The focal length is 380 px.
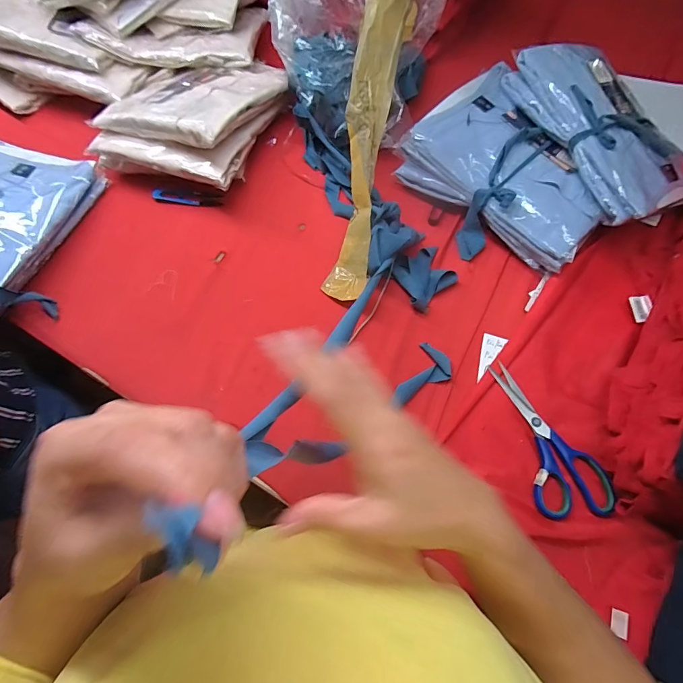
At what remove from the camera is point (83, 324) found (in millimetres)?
499

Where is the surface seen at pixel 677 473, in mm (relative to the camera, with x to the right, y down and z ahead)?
(289, 113, 328)

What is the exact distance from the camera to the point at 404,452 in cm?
21.3

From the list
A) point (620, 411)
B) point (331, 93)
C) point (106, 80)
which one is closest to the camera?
point (620, 411)

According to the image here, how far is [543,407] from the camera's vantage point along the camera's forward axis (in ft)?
1.463

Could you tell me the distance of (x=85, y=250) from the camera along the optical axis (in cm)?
53.2

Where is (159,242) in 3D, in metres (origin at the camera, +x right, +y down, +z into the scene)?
(-0.256, -0.139, 0.536)

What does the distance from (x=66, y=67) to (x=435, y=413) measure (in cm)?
73.1

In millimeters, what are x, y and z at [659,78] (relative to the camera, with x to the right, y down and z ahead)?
(514, -425, 617)

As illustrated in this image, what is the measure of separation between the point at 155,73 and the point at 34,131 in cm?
22.7

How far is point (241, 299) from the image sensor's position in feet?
1.645

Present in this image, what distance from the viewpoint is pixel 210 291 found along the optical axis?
51.4 centimetres

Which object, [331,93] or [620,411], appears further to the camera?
[331,93]

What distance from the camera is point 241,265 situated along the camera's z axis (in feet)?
1.711

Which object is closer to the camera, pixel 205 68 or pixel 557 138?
pixel 557 138

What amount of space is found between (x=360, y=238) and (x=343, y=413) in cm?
33.2

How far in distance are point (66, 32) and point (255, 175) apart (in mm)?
343

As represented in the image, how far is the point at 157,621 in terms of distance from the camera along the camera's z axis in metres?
0.199

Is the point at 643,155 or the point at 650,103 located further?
the point at 650,103

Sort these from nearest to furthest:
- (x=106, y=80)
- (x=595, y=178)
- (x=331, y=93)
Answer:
1. (x=595, y=178)
2. (x=331, y=93)
3. (x=106, y=80)

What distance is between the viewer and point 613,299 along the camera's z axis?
0.485m

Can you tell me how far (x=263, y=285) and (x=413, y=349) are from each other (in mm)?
214

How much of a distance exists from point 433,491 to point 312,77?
49.4 cm
